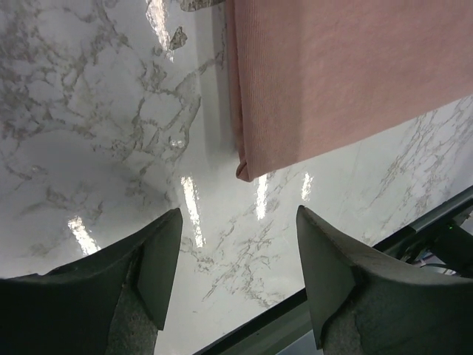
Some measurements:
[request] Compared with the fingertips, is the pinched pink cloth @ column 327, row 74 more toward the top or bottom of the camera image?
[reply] top
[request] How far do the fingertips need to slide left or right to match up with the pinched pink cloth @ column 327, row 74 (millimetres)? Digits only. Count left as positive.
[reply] -43
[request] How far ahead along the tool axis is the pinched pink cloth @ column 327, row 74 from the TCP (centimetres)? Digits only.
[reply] 4.3
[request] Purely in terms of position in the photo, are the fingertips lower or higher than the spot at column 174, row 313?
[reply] higher
